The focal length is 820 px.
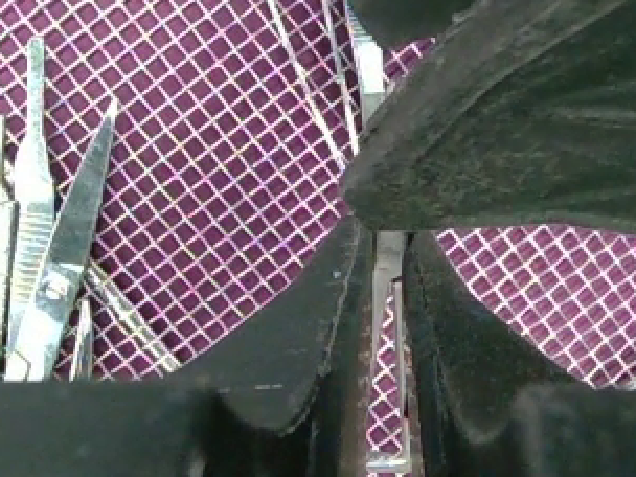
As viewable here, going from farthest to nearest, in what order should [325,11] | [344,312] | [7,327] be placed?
[7,327] → [325,11] → [344,312]

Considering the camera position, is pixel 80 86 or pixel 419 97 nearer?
pixel 419 97

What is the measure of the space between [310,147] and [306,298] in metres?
0.102

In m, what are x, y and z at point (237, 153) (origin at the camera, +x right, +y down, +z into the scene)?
(-0.019, -0.021, 0.204)

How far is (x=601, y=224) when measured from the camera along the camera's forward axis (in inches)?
3.98

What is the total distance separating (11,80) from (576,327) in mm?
157

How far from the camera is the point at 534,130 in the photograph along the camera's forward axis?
0.301ft

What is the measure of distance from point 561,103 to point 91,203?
0.142 m

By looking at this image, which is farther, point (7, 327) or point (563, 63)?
point (7, 327)

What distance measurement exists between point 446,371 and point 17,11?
0.155m

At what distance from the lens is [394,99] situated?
0.103m

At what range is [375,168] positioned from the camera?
0.338ft

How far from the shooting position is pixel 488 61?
0.259ft

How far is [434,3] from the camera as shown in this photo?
0.424ft

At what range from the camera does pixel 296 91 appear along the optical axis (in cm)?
20.2

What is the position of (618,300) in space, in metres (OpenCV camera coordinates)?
(0.081, 0.017, 0.217)

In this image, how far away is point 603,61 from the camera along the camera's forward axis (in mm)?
81
